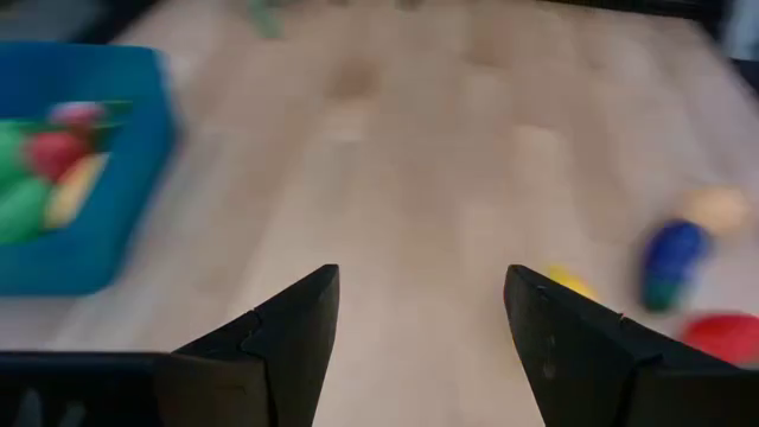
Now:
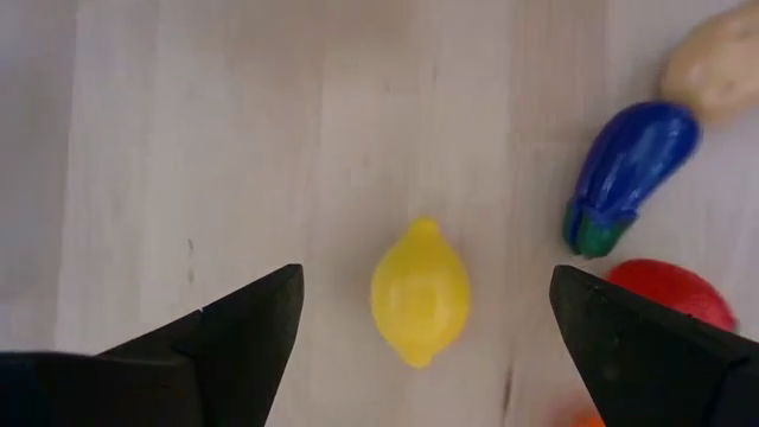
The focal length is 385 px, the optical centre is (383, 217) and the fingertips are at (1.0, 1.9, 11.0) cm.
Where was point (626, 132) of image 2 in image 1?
[669, 234]
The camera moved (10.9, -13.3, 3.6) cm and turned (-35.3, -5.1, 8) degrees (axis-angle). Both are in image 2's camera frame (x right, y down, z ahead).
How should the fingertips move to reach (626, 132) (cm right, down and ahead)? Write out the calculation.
Same point in image 1: (669, 234)
Lens distortion: small
Without the rotation = (669, 234) rotated by (35.3, 5.1, -8) degrees = (787, -105)
Parallax in y = -105 − 132 = -237 px
Pixels from centre = -105 − 217 = -322 px
Depth = (focal length × move down − pixels from centre × move ahead) / parallax = (385 × (-13.3) − (-322) × 3.6) / (-237) = (-5120.5 − (-1159.2)) / (-237) = -3961.3 / (-237) = 16.7 cm
Right of the camera ≈ 10.7 cm
Down from the camera ≈ -3.7 cm
Offset = (right, down, depth) − fingertips = (10.7, -3.7, 16.7) − (1.0, 1.9, 11.0) = (9.7, -5.6, 5.7) cm
Between the fingers? no
